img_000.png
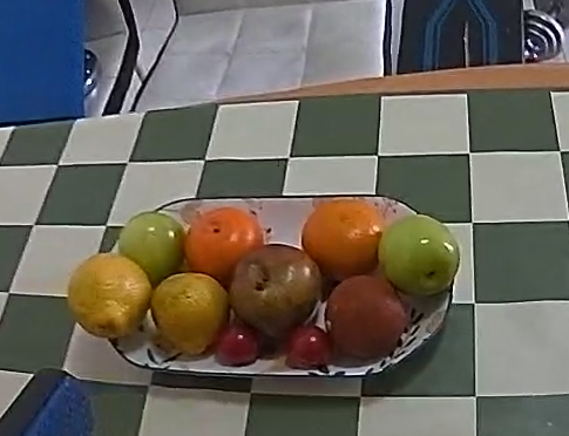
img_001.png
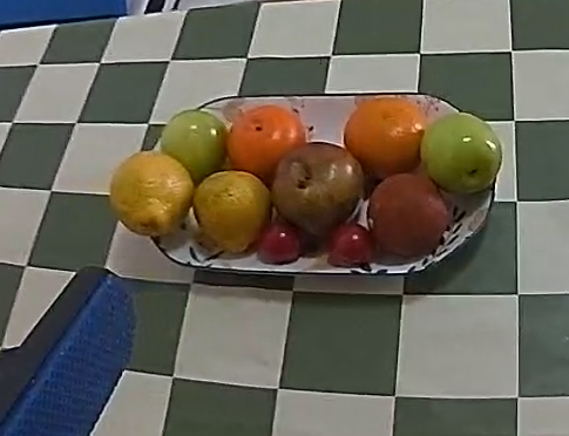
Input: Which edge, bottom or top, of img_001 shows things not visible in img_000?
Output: Bottom
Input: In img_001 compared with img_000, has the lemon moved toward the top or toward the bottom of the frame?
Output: Toward the top
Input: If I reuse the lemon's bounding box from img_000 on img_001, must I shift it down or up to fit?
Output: Up
